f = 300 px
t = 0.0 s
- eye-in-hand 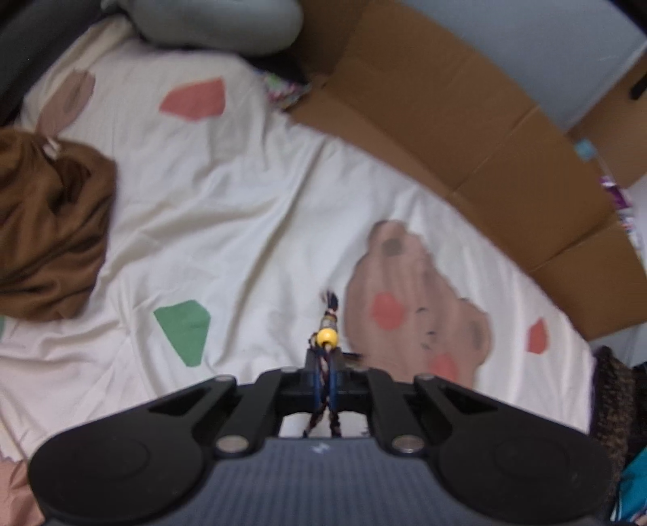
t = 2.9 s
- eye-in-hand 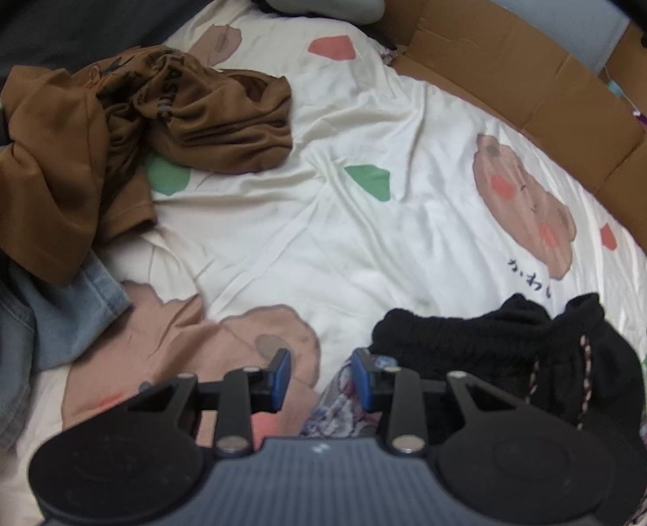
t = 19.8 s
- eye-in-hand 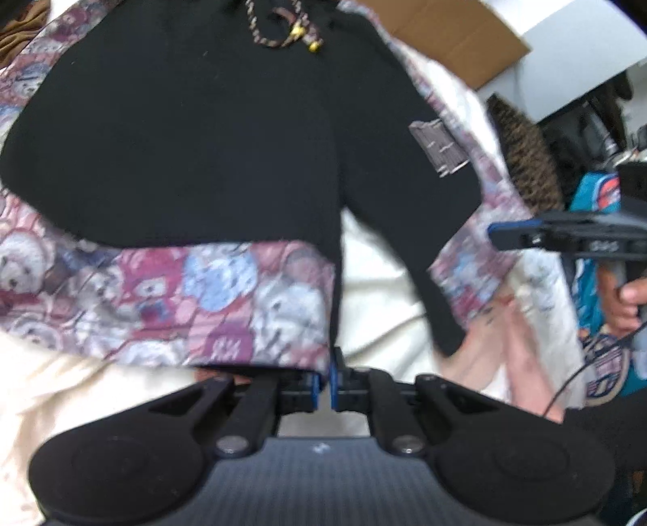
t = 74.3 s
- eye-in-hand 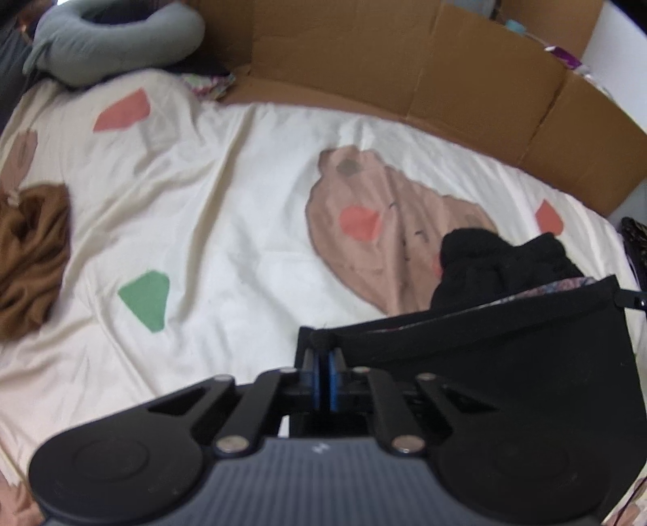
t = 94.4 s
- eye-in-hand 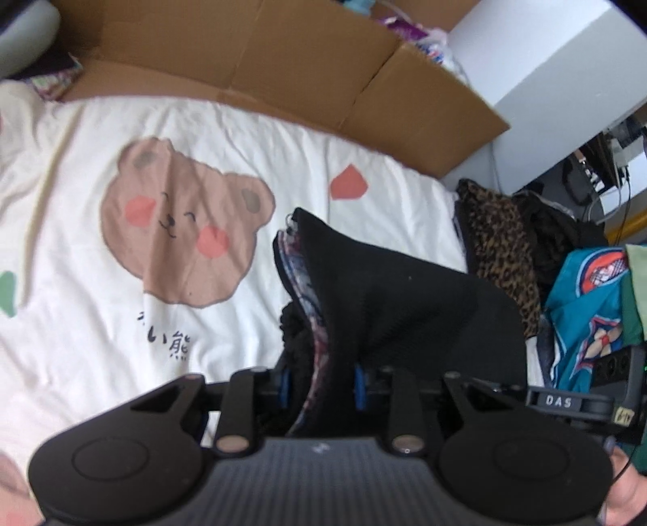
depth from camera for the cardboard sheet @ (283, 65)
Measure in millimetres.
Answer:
~394 millimetres
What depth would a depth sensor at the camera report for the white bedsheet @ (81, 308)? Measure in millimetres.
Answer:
~220 millimetres
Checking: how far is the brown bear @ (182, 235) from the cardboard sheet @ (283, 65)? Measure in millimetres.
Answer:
~334 millimetres
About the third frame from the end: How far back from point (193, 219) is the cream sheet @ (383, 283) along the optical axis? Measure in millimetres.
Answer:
~70 millimetres
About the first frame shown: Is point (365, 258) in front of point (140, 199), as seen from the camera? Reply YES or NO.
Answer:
NO
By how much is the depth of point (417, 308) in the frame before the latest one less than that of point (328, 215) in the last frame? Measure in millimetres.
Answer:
184 millimetres
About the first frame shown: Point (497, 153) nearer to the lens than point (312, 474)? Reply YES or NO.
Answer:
NO
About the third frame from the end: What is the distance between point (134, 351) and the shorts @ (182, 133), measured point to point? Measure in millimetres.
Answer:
~136 millimetres
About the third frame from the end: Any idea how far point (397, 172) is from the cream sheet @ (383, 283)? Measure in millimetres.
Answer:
~110 millimetres
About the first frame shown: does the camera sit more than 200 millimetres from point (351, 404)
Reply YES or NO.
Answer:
NO
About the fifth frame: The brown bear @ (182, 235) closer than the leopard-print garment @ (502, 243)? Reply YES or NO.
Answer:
YES
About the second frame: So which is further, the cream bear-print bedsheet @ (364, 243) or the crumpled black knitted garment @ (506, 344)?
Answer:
The cream bear-print bedsheet
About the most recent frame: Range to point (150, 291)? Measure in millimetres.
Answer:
~256 millimetres
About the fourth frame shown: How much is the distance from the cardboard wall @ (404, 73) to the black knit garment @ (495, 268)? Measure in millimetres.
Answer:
~368 millimetres
